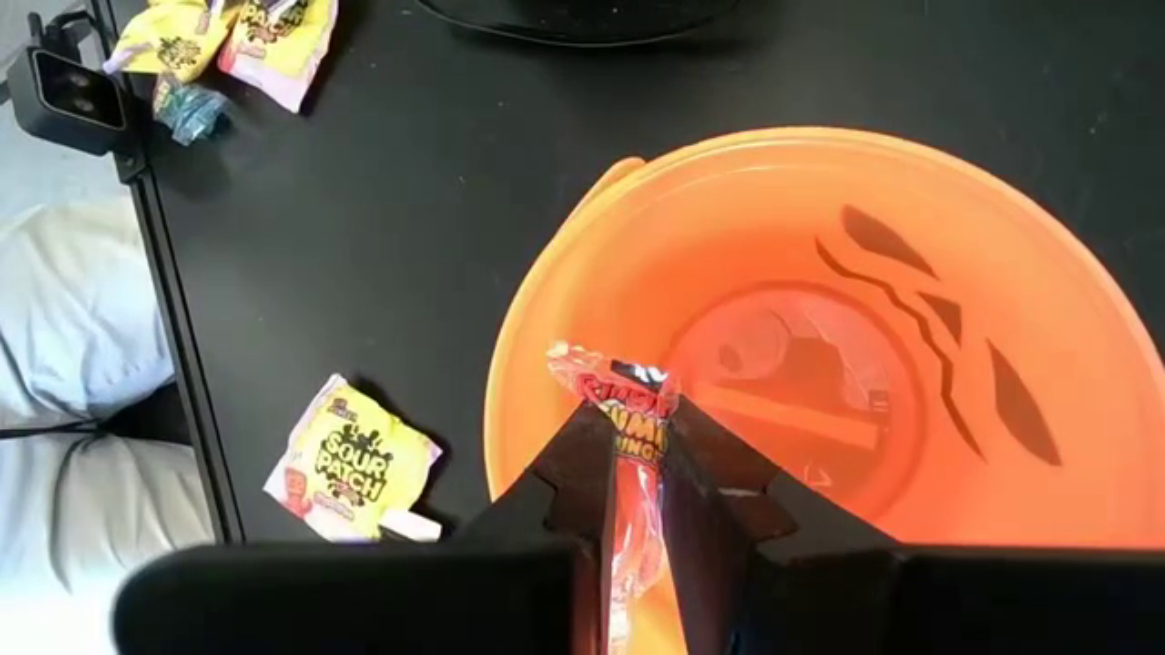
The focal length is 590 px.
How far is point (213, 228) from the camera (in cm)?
35.2
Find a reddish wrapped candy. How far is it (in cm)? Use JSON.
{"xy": [625, 404], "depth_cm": 9.8}
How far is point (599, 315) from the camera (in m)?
0.18
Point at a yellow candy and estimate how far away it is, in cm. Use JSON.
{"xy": [355, 461], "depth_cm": 28.9}
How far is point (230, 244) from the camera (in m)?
0.35
